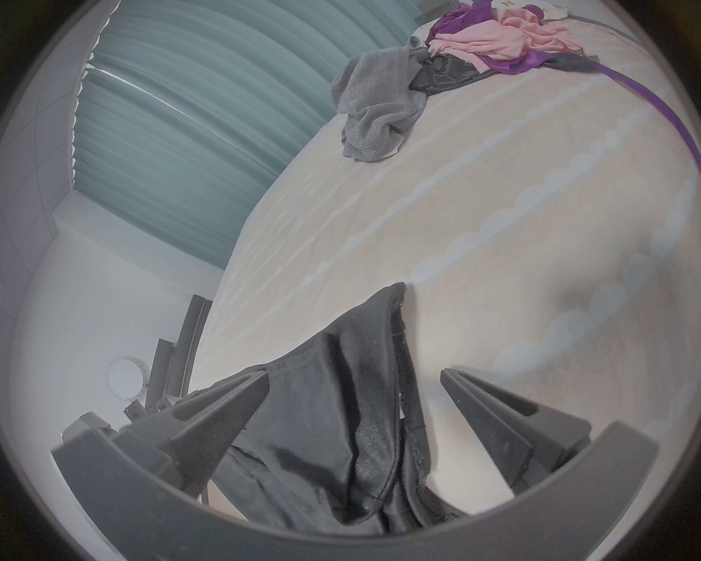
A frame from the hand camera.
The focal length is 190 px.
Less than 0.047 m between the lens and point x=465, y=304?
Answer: no
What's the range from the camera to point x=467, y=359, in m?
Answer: approximately 0.09 m
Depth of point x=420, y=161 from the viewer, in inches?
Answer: approximately 7 in
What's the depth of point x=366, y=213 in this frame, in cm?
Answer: approximately 21 cm
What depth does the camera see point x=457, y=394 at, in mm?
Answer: approximately 71 mm
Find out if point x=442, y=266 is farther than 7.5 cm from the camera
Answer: yes
